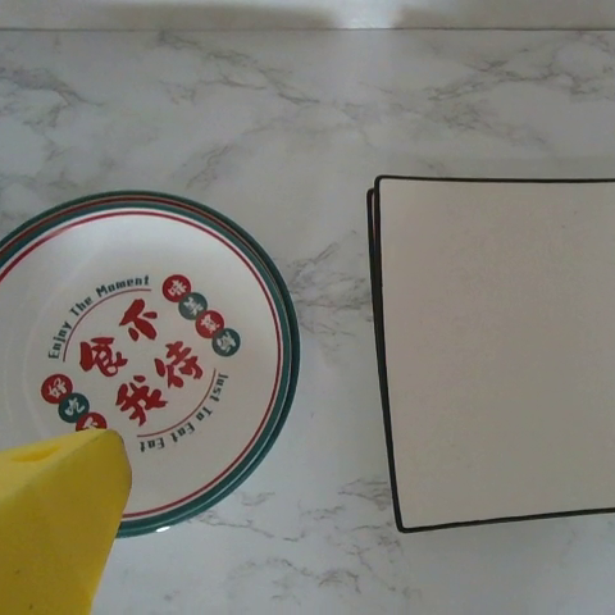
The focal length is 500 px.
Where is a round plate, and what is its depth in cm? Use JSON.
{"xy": [131, 314], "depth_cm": 29.1}
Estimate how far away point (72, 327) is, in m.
0.286
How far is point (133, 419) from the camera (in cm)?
28.1
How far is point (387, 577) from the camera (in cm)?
30.7
